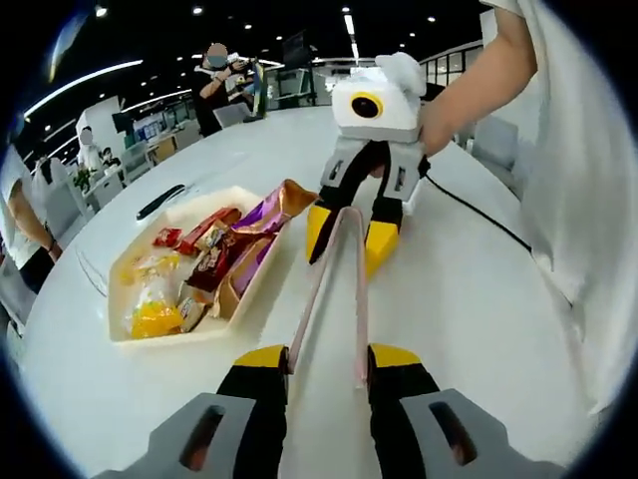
### Quick one: depth of the point at 367,187 (meters)? Tell me briefly.
That's 0.282 meters.

### What distance separates the point at 312,112 from the point at 367,187 (meters)? Tell me briefly.
Somewhere around 1.121 meters.

### Between the point at 312,112 and the point at 235,344, which is nearer the lens? Tell me briefly.
Pretty sure it's the point at 235,344.

### Of the point at 162,149 and the point at 237,342, which has the smaller depth? Tell me briefly.
It looks like the point at 237,342 is nearer.

### camera to the point at 248,147 distance pls
(in meters) Tell me briefly.
Somewhere near 0.531 meters.

### What's the z-distance of the point at 284,100 from the camera (meters)? Tell me briefly.
Close to 1.702 meters.

### Give me the direct distance from the point at 235,344 to the point at 284,100. (in meters) Tell me briefly.
About 2.216 meters apart.

